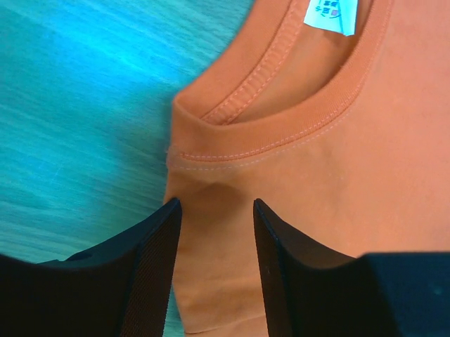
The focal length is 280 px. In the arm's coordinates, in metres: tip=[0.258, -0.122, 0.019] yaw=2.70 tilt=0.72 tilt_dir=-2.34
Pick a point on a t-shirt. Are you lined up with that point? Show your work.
T-shirt: pixel (320, 123)
Going straight down, the gripper lands at: (213, 197)
Offset right in the image ~ 0.066 m
Offset up in the image ~ 0.041 m
Image right, in the arm's axes = (cos(yaw), sin(yaw)) = (cos(2.70), sin(2.70)) = (-0.904, 0.427)
Image up, in the arm's axes = (-sin(yaw), cos(yaw)) = (-0.427, -0.904)
Move = offset right * image right + offset up * image up = 0.066 * (-0.904, 0.427) + 0.041 * (-0.427, -0.904) = (-0.077, -0.009) m
New position = tip + move = (0.258, -0.122) + (-0.077, -0.009) = (0.181, -0.131) m
Distance to move = sqrt((-0.077)**2 + (-0.009)**2) = 0.078 m
Lined up (within 0.02 m)? 0.078 >= 0.02, so no
